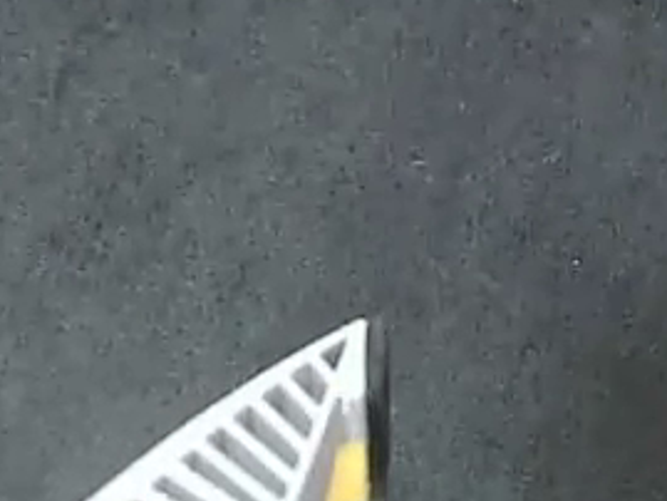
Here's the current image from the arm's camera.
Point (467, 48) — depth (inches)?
7.5 in.
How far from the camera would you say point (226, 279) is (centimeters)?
19.2 cm.
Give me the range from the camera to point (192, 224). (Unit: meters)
0.193 m.
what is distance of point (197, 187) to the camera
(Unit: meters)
0.193 m.
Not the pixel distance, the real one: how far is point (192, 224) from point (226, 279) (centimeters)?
1.1 cm.
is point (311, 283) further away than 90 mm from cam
Yes.
